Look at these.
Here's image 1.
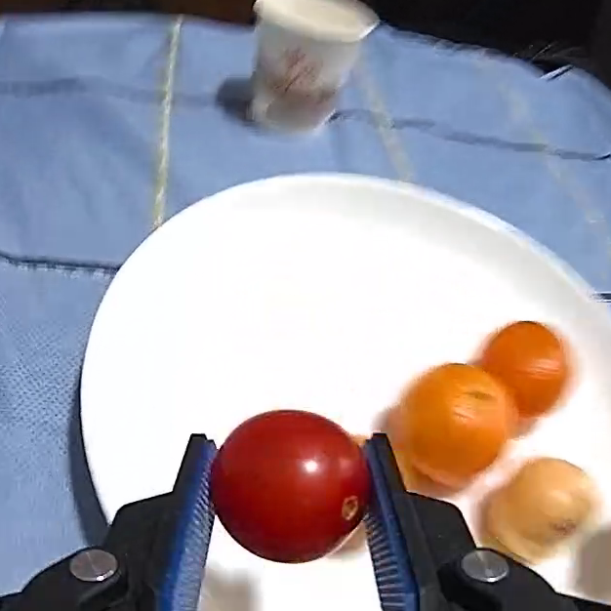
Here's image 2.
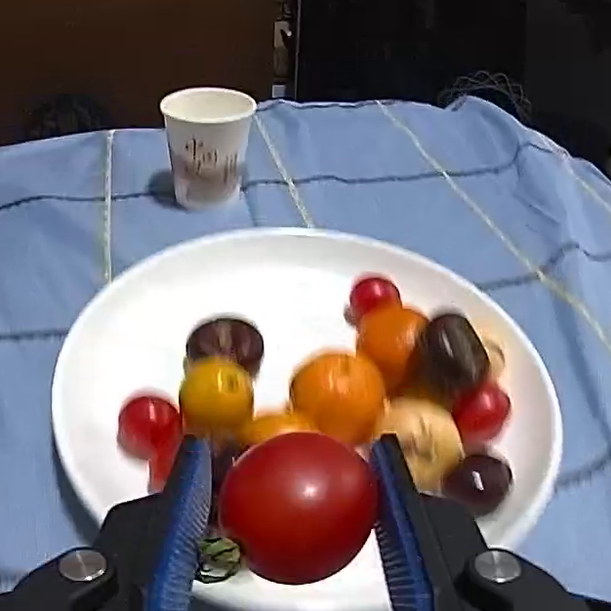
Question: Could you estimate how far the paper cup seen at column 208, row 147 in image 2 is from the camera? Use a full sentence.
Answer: The distance between the lens and the paper cup seen at column 208, row 147 in image 2 is 43.0 cm.

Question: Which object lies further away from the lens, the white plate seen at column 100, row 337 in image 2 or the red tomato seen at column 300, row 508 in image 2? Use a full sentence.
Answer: Looking at the white plate seen at column 100, row 337 in image 2 and the red tomato seen at column 300, row 508 in image 2, the one further back is the white plate.

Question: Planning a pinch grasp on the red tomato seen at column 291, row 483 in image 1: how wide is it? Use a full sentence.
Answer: The physical width of the red tomato seen at column 291, row 483 in image 1 comes out to 2.9 cm.

